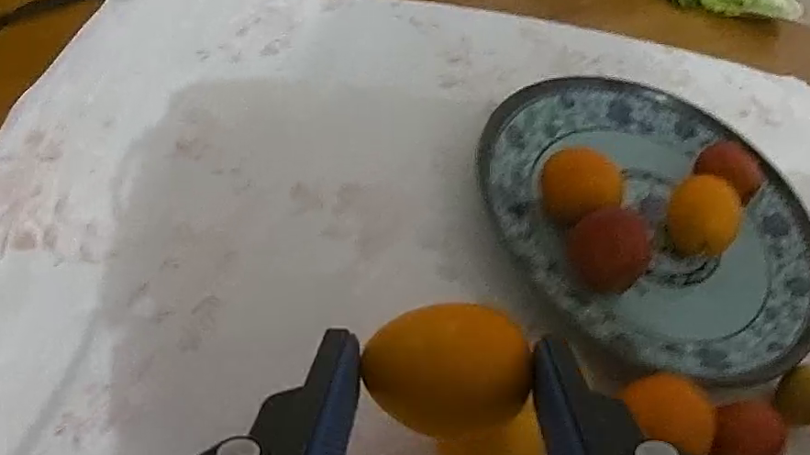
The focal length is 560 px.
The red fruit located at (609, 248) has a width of 3 cm.
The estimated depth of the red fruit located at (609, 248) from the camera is 19 cm.
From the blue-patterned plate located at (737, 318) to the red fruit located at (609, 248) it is 7 cm.
